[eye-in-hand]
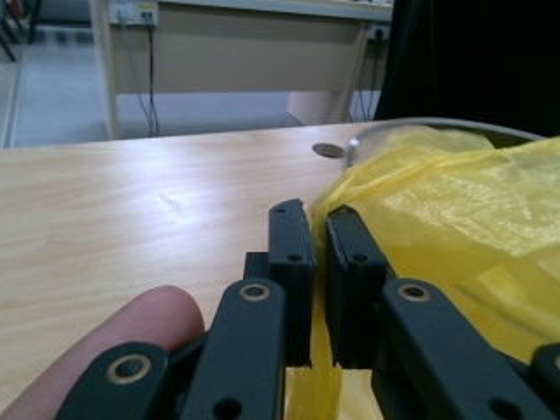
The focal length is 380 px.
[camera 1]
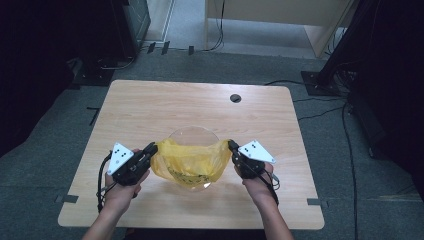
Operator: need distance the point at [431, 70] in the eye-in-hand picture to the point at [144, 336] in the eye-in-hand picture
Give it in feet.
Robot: 5.1 feet
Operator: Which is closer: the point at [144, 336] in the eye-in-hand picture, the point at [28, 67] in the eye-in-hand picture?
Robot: the point at [144, 336] in the eye-in-hand picture
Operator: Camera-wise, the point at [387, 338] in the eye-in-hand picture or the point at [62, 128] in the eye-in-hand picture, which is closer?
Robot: the point at [387, 338] in the eye-in-hand picture
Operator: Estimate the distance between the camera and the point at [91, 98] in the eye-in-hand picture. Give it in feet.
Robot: 7.4 feet
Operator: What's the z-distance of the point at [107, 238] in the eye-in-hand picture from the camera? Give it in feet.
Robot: 1.1 feet
